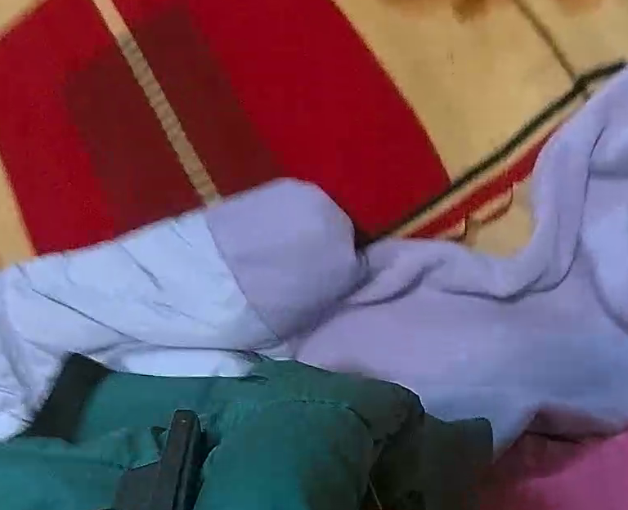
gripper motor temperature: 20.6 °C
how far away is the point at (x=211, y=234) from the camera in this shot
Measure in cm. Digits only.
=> 27.4
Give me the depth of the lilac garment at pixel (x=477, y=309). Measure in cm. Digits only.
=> 26.9
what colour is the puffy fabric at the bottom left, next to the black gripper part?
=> it's a dark teal green.
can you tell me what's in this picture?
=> several pieces of clothing or soft fabric are piled together on a patterned surface, with a dark gripper part poking in at the bottom.
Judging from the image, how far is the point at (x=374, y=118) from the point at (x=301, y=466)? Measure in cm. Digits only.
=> 23.5
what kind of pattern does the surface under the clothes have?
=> big colour blocks with stripes
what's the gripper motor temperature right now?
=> 20.6 °c
